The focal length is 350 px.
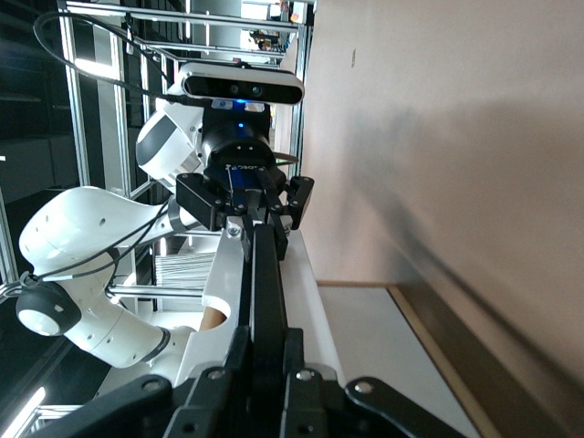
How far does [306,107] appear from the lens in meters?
1.288

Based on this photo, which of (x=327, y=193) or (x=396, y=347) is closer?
(x=396, y=347)

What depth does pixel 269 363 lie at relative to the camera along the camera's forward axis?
135mm

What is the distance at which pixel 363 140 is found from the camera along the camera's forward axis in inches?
21.97

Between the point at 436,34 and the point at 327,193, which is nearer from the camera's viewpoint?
the point at 436,34

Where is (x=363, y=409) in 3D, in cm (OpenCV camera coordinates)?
(2.0, 5.5, 10.2)

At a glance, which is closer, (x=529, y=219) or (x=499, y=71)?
(x=529, y=219)

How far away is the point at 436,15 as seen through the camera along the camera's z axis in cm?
33.6

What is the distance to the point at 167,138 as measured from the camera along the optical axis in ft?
1.330

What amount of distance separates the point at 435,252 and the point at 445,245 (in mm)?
19

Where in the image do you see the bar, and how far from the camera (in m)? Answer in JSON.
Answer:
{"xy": [265, 275], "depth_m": 0.180}

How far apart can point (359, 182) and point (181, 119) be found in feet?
1.003

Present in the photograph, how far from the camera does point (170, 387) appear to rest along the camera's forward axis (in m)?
0.112

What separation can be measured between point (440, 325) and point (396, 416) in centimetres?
23.2

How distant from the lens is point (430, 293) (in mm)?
325

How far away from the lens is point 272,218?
0.252 meters

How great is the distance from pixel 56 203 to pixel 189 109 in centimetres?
28.9

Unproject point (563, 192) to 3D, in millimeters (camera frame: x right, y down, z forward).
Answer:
(144, -15, 187)
